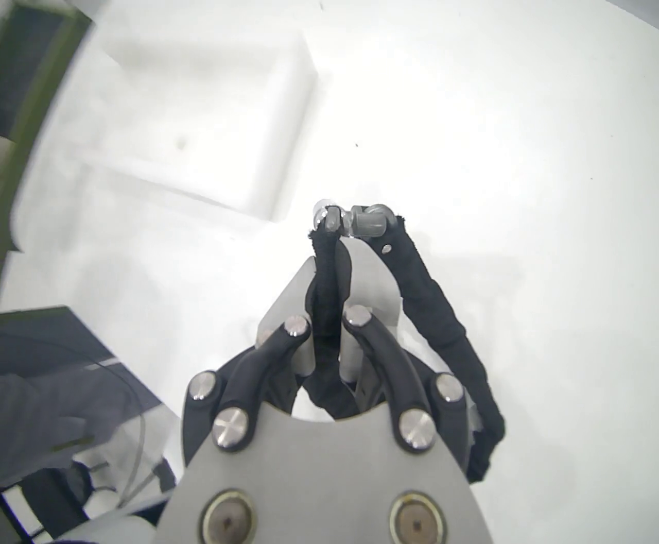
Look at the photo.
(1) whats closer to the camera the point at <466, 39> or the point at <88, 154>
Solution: the point at <466, 39>
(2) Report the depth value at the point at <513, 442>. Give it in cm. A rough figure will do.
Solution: 20 centimetres
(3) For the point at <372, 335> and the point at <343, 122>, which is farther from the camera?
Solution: the point at <343, 122>
